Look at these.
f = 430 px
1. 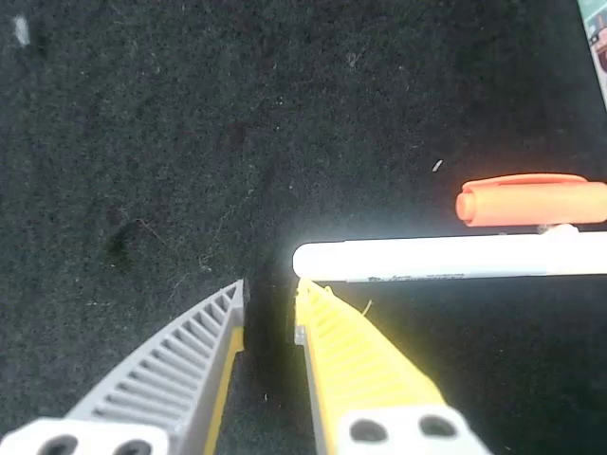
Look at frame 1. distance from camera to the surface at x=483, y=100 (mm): 172
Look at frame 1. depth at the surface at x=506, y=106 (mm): 170
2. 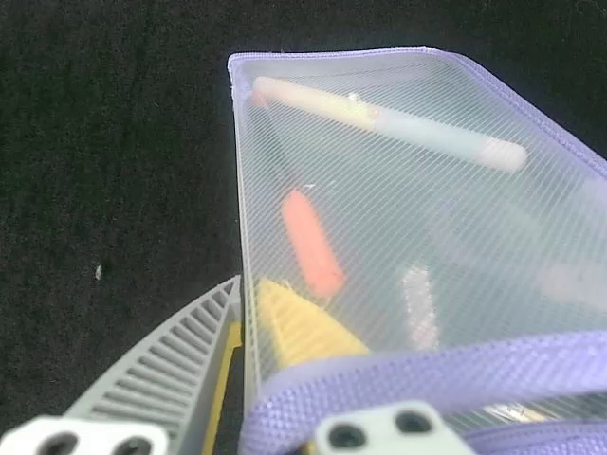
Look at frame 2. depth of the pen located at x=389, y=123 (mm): 222
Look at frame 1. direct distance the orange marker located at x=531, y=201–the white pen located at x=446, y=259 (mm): 32
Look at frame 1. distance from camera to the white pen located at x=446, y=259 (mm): 149
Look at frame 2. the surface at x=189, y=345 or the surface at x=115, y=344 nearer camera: surface at x=189, y=345
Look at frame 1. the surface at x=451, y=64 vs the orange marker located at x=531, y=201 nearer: orange marker located at x=531, y=201
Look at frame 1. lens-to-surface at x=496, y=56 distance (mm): 175
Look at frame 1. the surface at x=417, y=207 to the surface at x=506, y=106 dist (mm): 55
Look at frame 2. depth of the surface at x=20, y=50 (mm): 301
